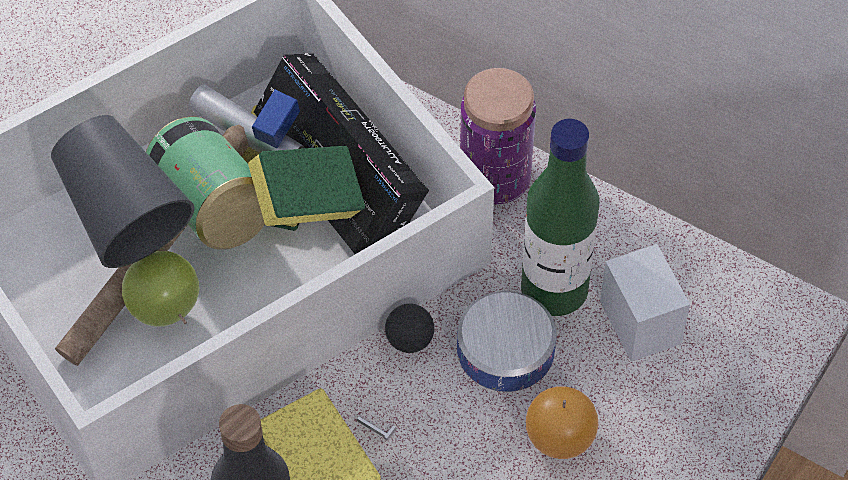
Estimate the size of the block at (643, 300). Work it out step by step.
True span ≈ 9.4 cm
Opposite edges: (620, 256), (668, 348)
Span in the image = √((668 - 620)² + (348 - 256)²) = 104 px
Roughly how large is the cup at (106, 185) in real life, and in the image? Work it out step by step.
True span ≈ 12.7 cm
Opposite edges: (63, 135), (159, 247)
Span in the image = √((159 - 63)² + (247 - 135)²) = 148 px
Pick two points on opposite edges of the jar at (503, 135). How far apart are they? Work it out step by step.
True span ≈ 6.4 cm
Opposite edges: (460, 133), (533, 137)
Span in the image = √((533 - 460)² + (137 - 133)²) = 73 px
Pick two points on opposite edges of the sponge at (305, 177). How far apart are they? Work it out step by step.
True span ≈ 6.3 cm
Opposite edges: (303, 149), (310, 221)
Span in the image = √((310 - 303)² + (221 - 149)²) = 72 px
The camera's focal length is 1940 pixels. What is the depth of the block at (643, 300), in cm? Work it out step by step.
Distance from the camera = focal length · true span / span in the image = 1940 · 9.4 / 104 = 175.3 cm
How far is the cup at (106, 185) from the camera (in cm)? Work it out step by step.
Distance from the camera = focal length · true span / span in the image = 1940 · 12.7 / 148 = 166.5 cm
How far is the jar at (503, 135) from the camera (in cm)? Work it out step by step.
Distance from the camera = focal length · true span / span in the image = 1940 · 6.4 / 73 = 170.1 cm
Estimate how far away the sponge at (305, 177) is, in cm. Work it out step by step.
Distance from the camera = focal length · true span / span in the image = 1940 · 6.3 / 72 = 169.8 cm
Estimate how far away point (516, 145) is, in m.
1.691
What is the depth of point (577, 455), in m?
1.608
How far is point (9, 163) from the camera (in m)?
1.702
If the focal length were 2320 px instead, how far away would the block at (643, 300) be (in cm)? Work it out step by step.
Distance from the camera = focal length · true span / span in the image = 2320 · 9.4 / 104 = 209.7 cm
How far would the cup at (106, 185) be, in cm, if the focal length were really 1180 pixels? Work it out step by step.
Distance from the camera = focal length · true span / span in the image = 1180 · 12.7 / 148 = 101.3 cm
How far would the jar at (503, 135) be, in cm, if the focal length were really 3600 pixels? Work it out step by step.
Distance from the camera = focal length · true span / span in the image = 3600 · 6.4 / 73 = 315.6 cm
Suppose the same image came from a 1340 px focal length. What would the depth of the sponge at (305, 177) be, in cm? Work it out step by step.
Distance from the camera = focal length · true span / span in the image = 1340 · 6.3 / 72 = 117.2 cm
